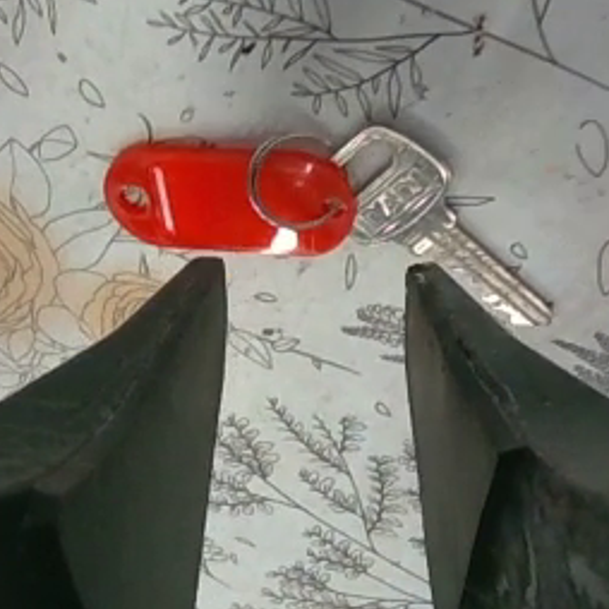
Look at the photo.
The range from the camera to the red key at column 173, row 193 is 17.3 cm.
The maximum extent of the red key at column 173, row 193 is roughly 4.8 cm.
